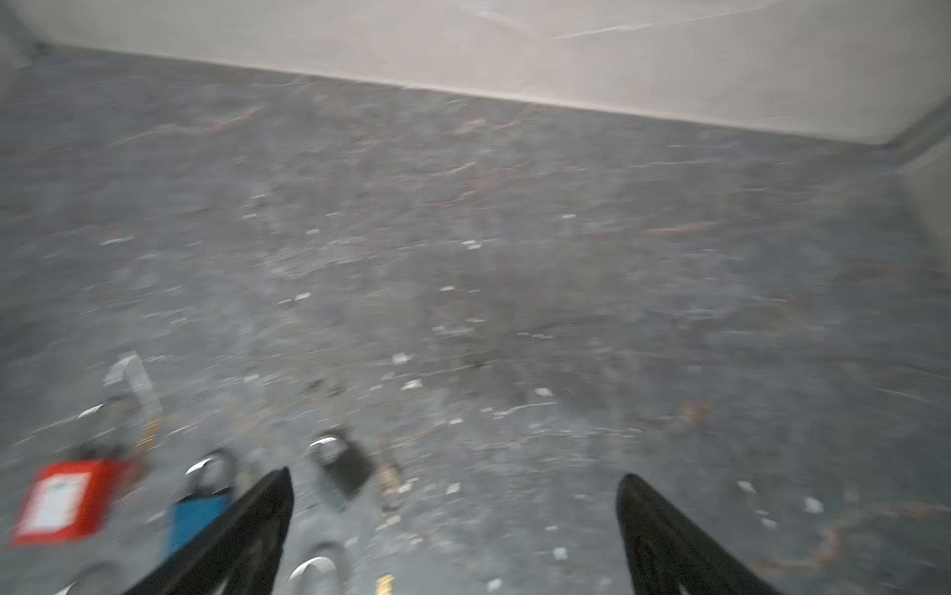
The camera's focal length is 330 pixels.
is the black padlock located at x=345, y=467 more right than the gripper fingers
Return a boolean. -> False
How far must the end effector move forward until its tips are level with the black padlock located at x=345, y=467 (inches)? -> 4.5
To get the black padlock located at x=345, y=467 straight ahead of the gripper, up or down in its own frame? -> down
